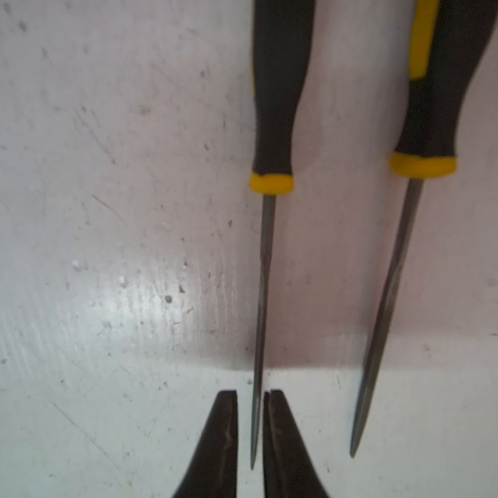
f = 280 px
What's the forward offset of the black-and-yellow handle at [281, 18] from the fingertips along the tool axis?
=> About 1.4 cm
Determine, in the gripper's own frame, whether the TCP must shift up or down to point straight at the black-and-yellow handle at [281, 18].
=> Up
